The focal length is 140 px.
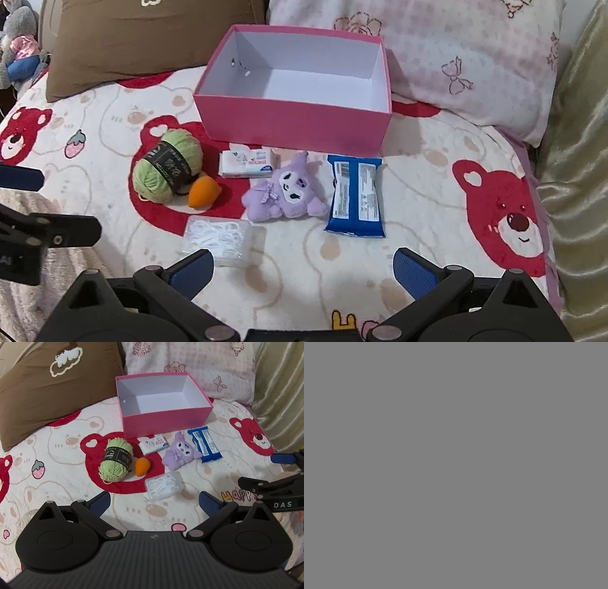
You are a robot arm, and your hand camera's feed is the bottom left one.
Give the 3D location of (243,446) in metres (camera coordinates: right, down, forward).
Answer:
(0.349, -0.049, 0.471)

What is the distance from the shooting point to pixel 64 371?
370 mm

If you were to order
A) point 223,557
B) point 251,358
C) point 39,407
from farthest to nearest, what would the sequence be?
point 251,358 > point 39,407 > point 223,557

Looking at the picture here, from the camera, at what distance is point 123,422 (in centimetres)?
37.3

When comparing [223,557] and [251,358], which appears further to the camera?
[251,358]

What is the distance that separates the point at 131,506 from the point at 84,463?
191mm

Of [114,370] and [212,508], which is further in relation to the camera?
[114,370]

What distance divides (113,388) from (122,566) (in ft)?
1.883

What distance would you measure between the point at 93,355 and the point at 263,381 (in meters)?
1.018

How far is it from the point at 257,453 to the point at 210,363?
423 mm

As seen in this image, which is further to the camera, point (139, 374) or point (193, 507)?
point (139, 374)

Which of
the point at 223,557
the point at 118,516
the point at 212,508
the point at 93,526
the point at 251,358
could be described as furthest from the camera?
the point at 251,358

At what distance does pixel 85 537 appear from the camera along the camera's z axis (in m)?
0.053

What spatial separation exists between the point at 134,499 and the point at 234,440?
41.9 centimetres

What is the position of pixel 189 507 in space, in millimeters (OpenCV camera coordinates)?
(99, 132, 362)

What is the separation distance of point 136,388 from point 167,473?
350 mm

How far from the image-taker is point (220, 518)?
0.071m

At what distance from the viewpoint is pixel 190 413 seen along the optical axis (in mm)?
409

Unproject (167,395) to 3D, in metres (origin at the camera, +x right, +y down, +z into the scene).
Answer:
(0.061, -0.271, 0.557)

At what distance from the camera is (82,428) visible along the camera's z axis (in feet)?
1.495

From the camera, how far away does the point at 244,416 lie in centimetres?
55.0

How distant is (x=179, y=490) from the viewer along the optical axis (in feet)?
1.211

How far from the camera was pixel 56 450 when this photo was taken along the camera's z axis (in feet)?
1.343
